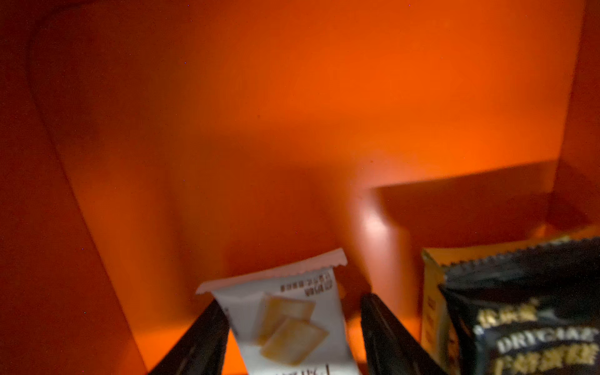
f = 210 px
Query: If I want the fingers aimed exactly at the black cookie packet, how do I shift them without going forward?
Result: 6.6 centimetres right, 3.2 centimetres up.
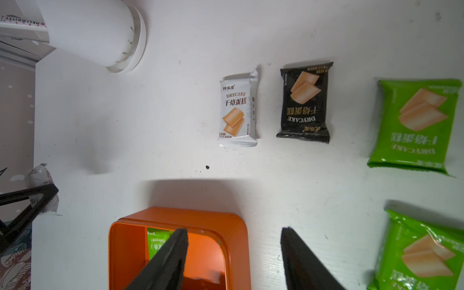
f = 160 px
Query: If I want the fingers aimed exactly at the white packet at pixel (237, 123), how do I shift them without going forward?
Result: 0.5 centimetres right, 1.9 centimetres up.
